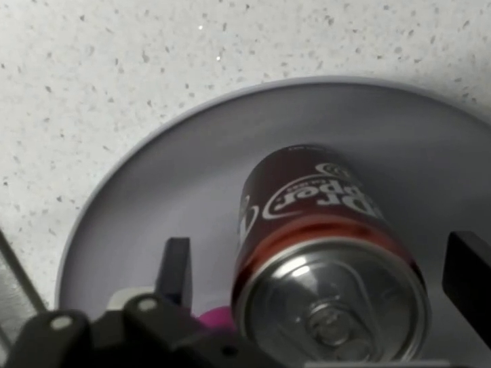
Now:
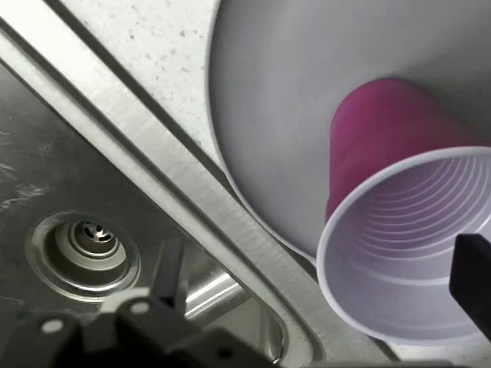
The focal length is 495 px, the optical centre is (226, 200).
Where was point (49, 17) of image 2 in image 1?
out of view
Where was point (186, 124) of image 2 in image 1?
[38, 282]
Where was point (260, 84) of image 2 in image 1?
[124, 273]
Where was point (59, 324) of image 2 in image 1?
on the gripper
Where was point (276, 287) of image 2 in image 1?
out of view
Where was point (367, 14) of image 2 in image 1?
hidden
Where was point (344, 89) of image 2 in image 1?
[207, 304]
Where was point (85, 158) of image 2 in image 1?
out of view
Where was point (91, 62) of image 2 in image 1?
out of view
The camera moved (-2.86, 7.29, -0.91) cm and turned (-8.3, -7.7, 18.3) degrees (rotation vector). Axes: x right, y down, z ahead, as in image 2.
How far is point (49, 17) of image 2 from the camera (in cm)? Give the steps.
In image 1: out of view, so can't triangulate
Estimated depth ≈ 26.1 cm
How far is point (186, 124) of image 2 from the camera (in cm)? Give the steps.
In image 1: (38, 282)
Lens distortion: small
Corrected for the turn = (38, 282) rotated by (8.3, 7.7, -18.3) degrees = (135, 250)
Shift in y = 250 − 124 = 126 px
Pixels from centre = 250 − 200 = 50 px
Depth = (focal length × move down − pixels from centre × move ahead) / shift = (495 × 7.29 − 50 × (-0.91)) / 126 = (3608.55 − (-45.5)) / 126 = 3654.05 / 126 = 29.0 cm
